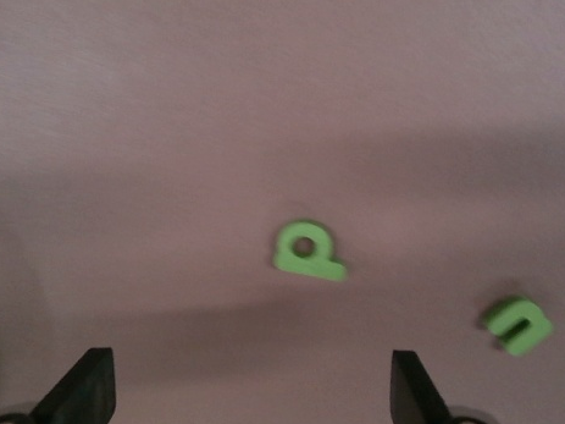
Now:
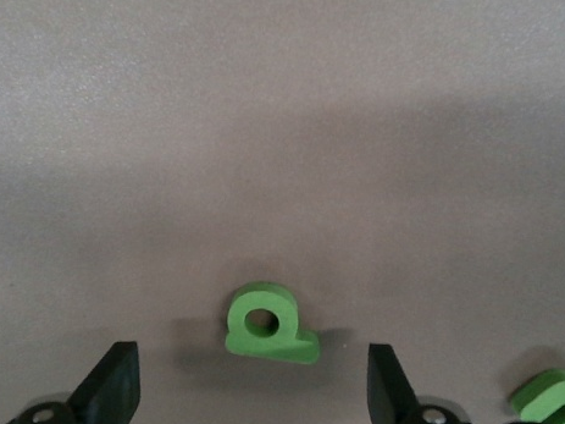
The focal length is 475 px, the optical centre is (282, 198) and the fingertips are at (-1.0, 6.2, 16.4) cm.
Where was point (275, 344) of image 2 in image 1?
[312, 264]
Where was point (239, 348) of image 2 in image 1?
[284, 265]
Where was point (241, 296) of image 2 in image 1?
[289, 226]
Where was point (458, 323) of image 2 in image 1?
[447, 256]
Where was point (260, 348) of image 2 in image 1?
[300, 267]
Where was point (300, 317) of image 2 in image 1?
[334, 246]
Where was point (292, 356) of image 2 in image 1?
[325, 274]
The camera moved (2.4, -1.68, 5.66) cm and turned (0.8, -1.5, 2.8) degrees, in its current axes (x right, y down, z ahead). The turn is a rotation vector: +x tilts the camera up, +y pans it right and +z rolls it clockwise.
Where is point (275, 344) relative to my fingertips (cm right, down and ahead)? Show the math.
Match in image 1: (312, 264)
Lens distortion: small
Corrected for the turn = (312, 264) rotated by (-0.8, 1.5, -2.8) degrees = (328, 269)
Disparity in y = 269 − 344 = -75 px
Pixels from centre = 269 − 198 = 71 px
Depth = (focal length × move down − pixels from centre × move ahead) ÷ disparity = (475 × (-1.68) − 71 × 5.66) ÷ (-75) = (-798 − 401.86) ÷ (-75) = -1199.86 ÷ (-75) = 16.0 cm
Right of the camera = (x − centre x) × depth ÷ focal length = (275 − 282) × 16.0 ÷ 475 = -0.2 cm
Down from the camera = (y − centre y) × depth ÷ focal length = (344 − 198) × 16.0 ÷ 475 = 4.9 cm
From the fingertips = (right, down, depth) − fingertips = (-0.2, 4.9, 16.0) − (-1.0, 6.2, 16.4) = (0.8, -1.3, -0.4) cm
Is that point where the fingertips would close? maybe
